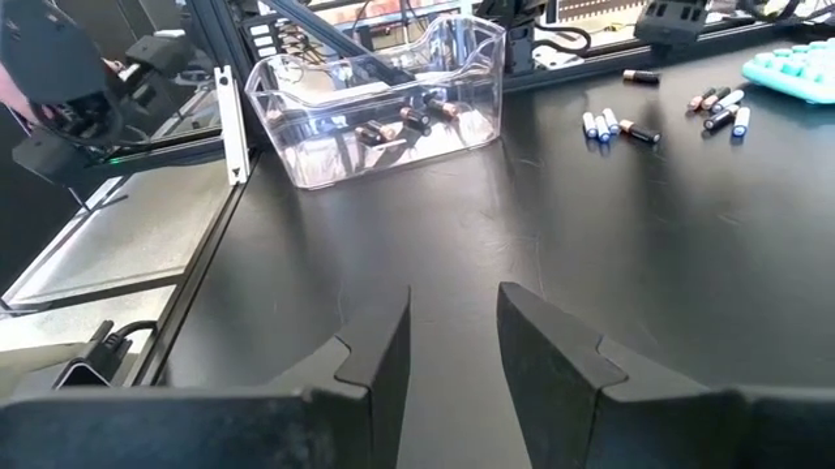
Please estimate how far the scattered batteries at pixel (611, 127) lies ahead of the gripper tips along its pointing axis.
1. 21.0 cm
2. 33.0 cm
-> 2
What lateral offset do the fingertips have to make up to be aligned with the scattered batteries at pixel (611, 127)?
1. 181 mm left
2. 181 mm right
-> 2
